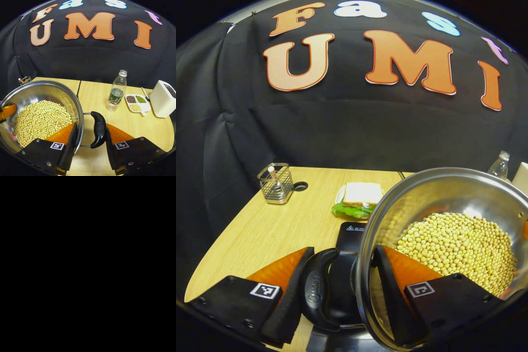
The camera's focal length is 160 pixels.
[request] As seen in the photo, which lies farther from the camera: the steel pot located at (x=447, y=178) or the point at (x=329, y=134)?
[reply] The point at (x=329, y=134)
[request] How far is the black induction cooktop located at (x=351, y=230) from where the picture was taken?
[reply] 30.1 cm
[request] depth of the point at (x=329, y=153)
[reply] 68.4 cm
